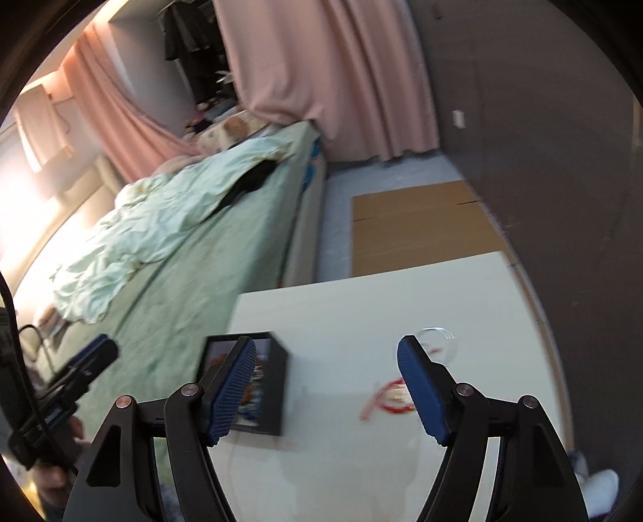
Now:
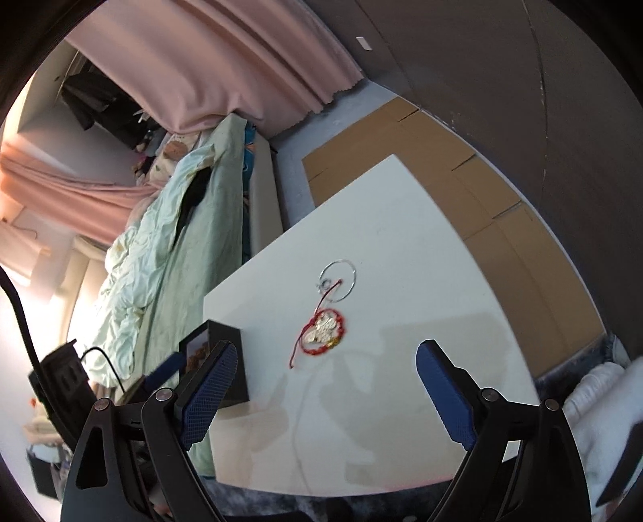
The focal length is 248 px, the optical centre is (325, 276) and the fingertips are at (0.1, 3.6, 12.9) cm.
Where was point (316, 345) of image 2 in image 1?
[397, 403]
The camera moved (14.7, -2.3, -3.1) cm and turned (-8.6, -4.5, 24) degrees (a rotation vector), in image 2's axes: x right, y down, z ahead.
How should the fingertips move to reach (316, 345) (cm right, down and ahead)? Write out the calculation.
In image 1: (397, 403)
Lens distortion: too large to triangulate
Depth by eye ~ 27.2 cm
Right of the camera ~ -1.0 cm
Down from the camera ~ 7.8 cm
From the fingertips = (right, down, depth) - fingertips = (-1.0, 7.8, 27.2) - (0.1, 3.6, 12.9) = (-1.1, 4.2, 14.3) cm
Between the fingers? no
